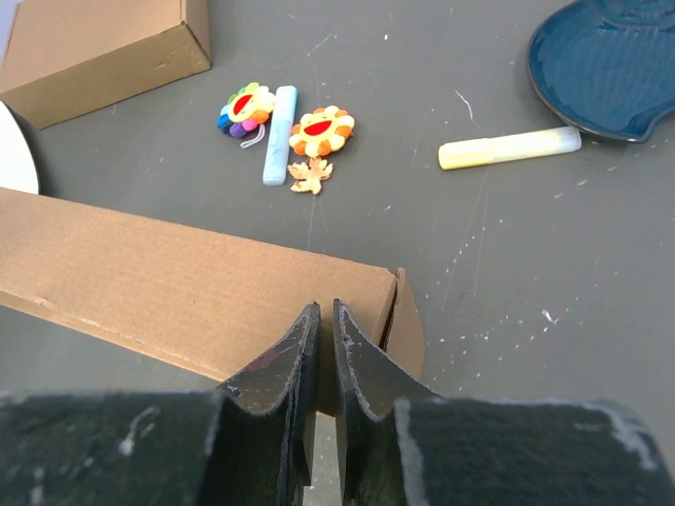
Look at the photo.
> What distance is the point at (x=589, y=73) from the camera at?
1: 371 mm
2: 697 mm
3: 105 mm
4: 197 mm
1
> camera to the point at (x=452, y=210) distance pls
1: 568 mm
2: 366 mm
2
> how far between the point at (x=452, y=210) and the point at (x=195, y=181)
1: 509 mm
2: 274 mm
2
